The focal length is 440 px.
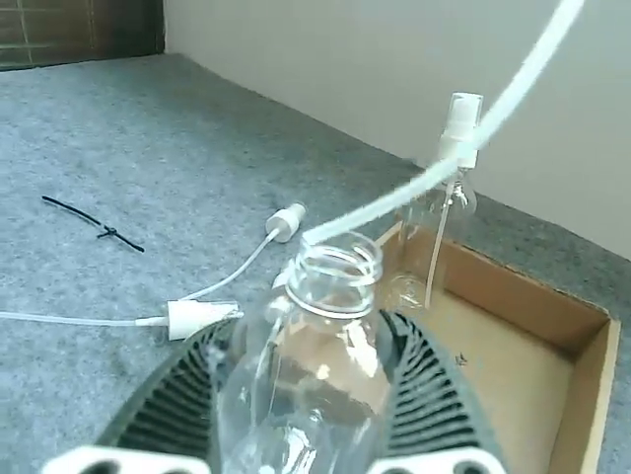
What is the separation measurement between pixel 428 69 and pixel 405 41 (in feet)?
0.126

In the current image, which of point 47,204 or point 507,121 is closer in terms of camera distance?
point 47,204

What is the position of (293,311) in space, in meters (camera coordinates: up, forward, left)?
(-0.018, 0.107, 0.008)

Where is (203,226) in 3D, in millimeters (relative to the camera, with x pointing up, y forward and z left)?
(9, 362, 100)

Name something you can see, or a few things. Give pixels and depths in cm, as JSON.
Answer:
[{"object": "upright bottle", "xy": [307, 381], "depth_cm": 10.3}]

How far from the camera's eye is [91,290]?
0.948ft

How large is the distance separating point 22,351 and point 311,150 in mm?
338

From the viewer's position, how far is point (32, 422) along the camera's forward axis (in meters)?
0.215

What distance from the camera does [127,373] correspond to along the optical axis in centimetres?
24.4

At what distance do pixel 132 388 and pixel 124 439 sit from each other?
7.15 inches

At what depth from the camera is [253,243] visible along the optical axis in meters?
0.353

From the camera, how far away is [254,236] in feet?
1.181

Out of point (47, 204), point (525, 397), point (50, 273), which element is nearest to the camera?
point (525, 397)

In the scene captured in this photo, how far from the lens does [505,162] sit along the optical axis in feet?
1.477

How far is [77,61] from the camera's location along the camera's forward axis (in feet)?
2.064

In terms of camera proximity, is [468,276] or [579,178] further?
[579,178]

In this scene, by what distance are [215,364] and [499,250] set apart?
0.345 m

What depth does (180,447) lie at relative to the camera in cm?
8.0
